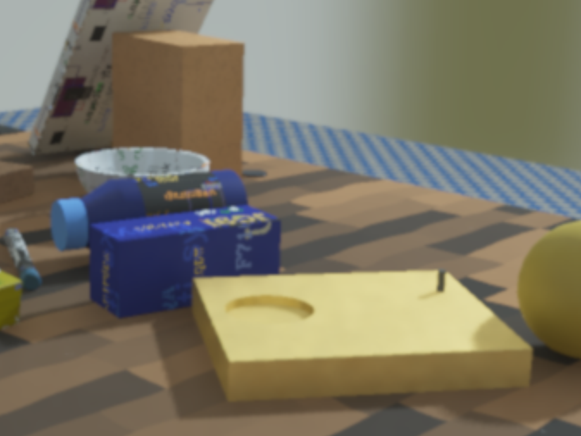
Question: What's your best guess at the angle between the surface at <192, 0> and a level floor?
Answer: 52 deg

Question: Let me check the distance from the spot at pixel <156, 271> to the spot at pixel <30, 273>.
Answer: 8.0 centimetres

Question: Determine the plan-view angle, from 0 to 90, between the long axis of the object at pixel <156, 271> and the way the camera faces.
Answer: 56 deg

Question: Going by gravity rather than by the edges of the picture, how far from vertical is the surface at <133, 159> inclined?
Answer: 16 deg

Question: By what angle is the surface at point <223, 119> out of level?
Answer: 90 deg

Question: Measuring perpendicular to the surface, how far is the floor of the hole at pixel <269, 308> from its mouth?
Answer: 0.5 centimetres

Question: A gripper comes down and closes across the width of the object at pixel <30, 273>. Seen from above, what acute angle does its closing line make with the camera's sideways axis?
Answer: 19 deg

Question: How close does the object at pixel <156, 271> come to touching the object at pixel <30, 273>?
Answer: 3.3 centimetres

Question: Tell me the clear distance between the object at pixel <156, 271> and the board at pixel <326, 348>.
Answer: 0.7 centimetres

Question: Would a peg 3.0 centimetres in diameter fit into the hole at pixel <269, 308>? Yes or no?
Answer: yes

